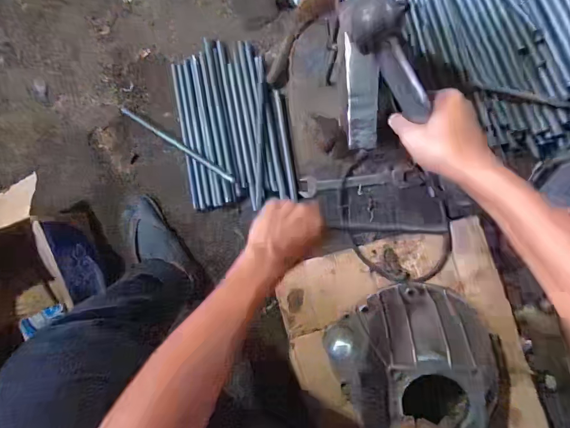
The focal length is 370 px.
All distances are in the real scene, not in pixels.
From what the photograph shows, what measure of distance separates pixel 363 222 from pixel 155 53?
0.610 meters

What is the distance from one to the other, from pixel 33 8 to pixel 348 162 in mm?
838

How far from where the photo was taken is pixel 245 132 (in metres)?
0.796

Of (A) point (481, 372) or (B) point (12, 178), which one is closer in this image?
(A) point (481, 372)

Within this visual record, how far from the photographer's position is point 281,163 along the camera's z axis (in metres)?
0.787

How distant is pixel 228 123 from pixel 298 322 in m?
0.457

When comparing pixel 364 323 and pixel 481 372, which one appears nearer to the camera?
pixel 481 372

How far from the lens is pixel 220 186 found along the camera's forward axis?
0.782 metres

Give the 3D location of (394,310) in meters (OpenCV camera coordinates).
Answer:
(0.202, 0.178, 0.703)

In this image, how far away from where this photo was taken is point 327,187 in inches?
30.99

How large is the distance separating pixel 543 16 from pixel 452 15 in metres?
0.154

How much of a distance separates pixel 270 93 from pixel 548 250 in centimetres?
61.5

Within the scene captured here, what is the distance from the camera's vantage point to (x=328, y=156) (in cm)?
77.7

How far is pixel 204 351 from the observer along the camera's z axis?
33.8cm

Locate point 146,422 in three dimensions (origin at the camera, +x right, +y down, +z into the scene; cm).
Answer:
(-10.7, 16.0, 28.5)

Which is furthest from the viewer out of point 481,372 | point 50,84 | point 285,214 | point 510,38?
point 50,84

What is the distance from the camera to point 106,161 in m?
0.828

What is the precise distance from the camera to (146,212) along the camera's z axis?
31.01 inches

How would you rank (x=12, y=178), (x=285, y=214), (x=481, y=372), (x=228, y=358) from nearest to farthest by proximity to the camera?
1. (x=228, y=358)
2. (x=285, y=214)
3. (x=481, y=372)
4. (x=12, y=178)

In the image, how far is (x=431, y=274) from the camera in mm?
778

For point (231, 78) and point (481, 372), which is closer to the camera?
point (481, 372)

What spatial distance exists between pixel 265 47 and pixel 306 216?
0.512 m

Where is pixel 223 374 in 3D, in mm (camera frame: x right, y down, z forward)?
(-58, 149, 347)
